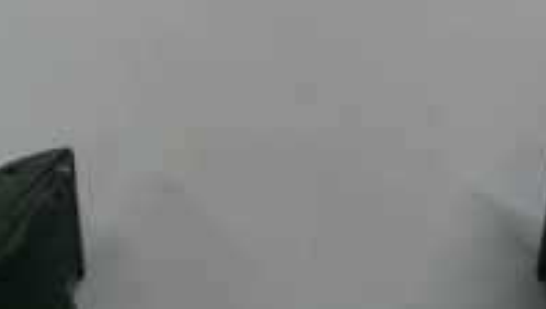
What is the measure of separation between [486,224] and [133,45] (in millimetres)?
81

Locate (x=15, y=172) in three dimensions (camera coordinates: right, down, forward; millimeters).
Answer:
(-35, 2, 81)

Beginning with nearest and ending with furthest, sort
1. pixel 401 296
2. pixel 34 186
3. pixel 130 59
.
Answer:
1. pixel 34 186
2. pixel 401 296
3. pixel 130 59

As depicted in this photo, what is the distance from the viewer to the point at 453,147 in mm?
120

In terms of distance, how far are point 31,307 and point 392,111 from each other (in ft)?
0.26

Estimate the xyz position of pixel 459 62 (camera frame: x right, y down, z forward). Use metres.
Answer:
(0.040, -0.020, 0.130)

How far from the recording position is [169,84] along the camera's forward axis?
12.5 centimetres

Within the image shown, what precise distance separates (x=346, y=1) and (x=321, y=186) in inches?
1.83

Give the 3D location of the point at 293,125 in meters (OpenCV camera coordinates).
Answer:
(0.004, -0.006, 0.121)

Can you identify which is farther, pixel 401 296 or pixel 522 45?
pixel 522 45

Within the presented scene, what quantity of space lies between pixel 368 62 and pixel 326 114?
0.053 ft

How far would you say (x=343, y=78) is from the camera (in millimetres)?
127

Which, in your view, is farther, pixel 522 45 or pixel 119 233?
pixel 522 45

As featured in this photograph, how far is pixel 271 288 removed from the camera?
0.11 meters

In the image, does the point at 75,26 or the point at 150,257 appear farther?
the point at 75,26

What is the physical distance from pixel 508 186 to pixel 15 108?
0.10 metres

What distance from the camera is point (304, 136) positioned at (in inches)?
4.74

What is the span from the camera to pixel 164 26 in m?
0.13

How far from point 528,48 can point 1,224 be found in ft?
0.37

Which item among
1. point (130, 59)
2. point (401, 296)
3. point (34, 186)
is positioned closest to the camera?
point (34, 186)

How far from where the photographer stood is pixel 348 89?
0.13 m

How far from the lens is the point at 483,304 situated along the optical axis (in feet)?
0.35

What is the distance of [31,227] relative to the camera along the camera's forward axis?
7.2 cm
